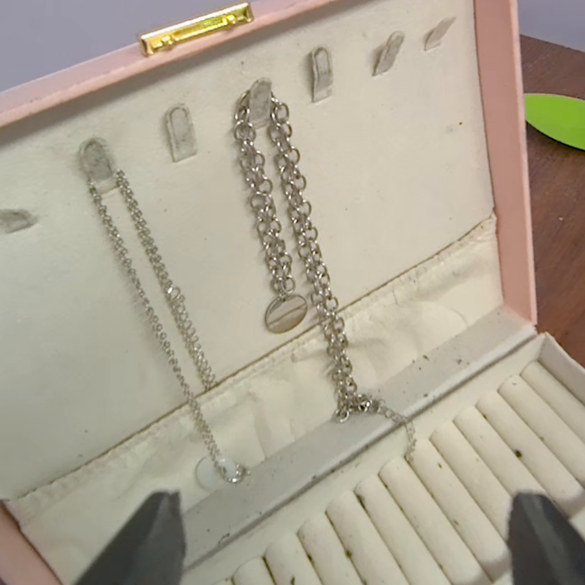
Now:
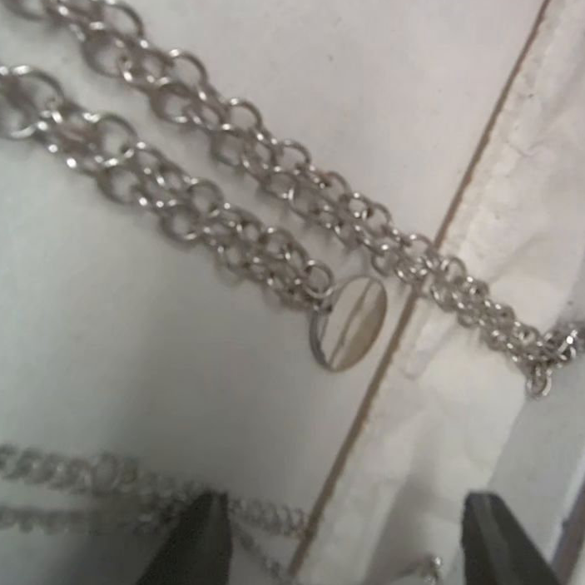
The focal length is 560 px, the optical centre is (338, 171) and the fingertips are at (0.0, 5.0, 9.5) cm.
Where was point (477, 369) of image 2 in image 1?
[320, 383]
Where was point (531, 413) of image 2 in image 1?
[329, 426]
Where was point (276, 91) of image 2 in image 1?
[320, 207]
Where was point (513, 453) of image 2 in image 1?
[309, 438]
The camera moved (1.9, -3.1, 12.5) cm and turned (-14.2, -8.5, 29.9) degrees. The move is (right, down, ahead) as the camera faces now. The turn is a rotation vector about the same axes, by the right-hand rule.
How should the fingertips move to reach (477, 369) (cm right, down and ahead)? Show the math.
In image 1: (320, 383)
Lens distortion: small
With the camera's turn undone = (320, 383) rotated by (14.2, 8.5, -29.9) degrees = (468, 204)
Shift in y = 204 - 369 = -165 px
Pixels from centre = 204 - 171 = 33 px
Depth = (focal length * move down - pixels from centre * move ahead) / shift = (560 * (-3.1) - 33 * 12.5) / (-165) = (-1736 - 412.5) / (-165) = -2148.5 / (-165) = 13.0 cm
Right of the camera ≈ 3.2 cm
Down from the camera ≈ 4.3 cm
From the fingertips = (right, down, depth) - fingertips = (3.2, 4.3, 13.0) - (0.0, 5.0, 9.5) = (3.2, -0.7, 3.5) cm
Between the fingers? no
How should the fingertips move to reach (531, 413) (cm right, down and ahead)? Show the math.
In image 1: (329, 426)
Lens distortion: small
With the camera's turn undone = (329, 426) rotated by (14.2, 8.5, -29.9) degrees = (495, 234)
Shift in y = 234 - 413 = -179 px
Pixels from centre = 234 - 171 = 63 px
Depth = (focal length * move down - pixels from centre * move ahead) / shift = (560 * (-3.1) - 63 * 12.5) / (-179) = (-1736 - 787.5) / (-179) = -2523.5 / (-179) = 14.1 cm
Right of the camera ≈ 4.9 cm
Down from the camera ≈ 5.7 cm
From the fingertips = (right, down, depth) - fingertips = (4.9, 5.7, 14.1) - (0.0, 5.0, 9.5) = (4.9, 0.7, 4.6) cm
Between the fingers? no
